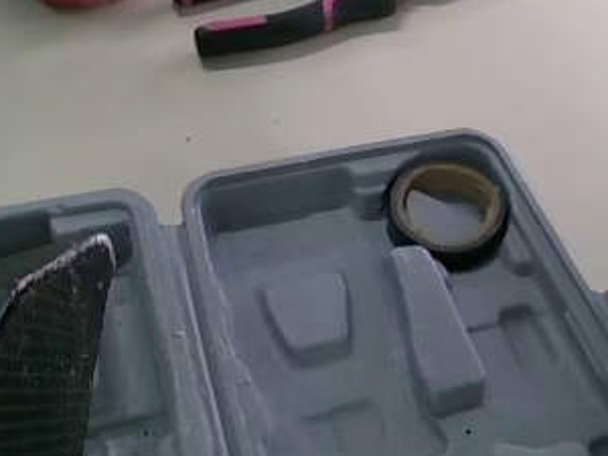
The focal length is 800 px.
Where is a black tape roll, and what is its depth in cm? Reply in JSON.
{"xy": [444, 181], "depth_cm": 29.3}
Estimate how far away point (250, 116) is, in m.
0.325
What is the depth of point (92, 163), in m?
0.305
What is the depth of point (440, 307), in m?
0.255
